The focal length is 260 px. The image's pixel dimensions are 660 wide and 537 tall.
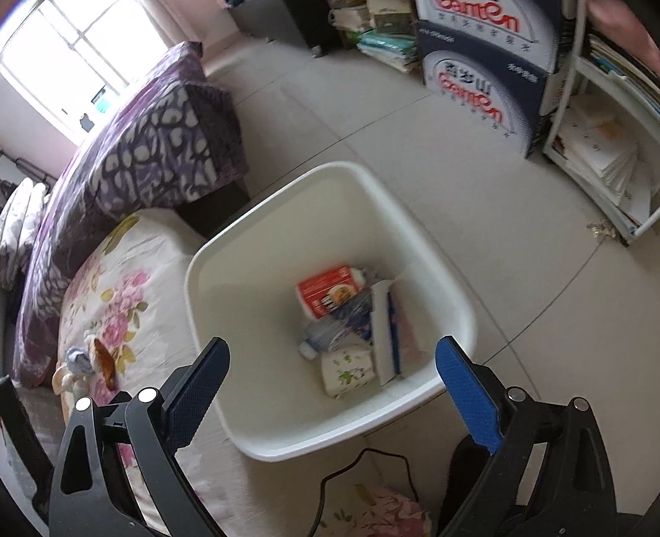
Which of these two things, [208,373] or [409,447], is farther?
[409,447]

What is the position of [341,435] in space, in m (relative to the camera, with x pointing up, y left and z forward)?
(-0.118, -0.008, 0.160)

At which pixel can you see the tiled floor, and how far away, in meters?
(483,212), 0.445 meters

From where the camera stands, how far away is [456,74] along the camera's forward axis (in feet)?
1.476

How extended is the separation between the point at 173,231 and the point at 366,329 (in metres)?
0.359

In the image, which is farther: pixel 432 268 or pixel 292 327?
pixel 292 327

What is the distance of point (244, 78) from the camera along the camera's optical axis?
3.332 ft

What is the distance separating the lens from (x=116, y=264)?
34.0 centimetres

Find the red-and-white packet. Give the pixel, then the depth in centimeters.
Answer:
(330, 289), 38.5 centimeters

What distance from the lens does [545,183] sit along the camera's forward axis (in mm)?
412

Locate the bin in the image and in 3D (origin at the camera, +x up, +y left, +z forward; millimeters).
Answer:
(266, 255), at (16, 75, 305)

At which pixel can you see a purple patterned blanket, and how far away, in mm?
(142,148), 362 mm

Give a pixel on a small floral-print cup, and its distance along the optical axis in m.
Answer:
[349,370], 0.389 m

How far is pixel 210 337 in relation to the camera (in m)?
0.243

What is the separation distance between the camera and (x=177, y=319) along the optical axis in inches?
9.82

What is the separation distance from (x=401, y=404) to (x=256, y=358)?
7.79 inches

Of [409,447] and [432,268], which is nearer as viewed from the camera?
[432,268]

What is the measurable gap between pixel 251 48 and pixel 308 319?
1.832m

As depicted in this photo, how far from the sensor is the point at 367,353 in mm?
396

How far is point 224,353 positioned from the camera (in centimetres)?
10.3

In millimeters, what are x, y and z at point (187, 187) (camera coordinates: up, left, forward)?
(147, 258, 411)

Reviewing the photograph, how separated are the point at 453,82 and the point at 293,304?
640mm

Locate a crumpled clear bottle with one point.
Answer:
[330, 331]
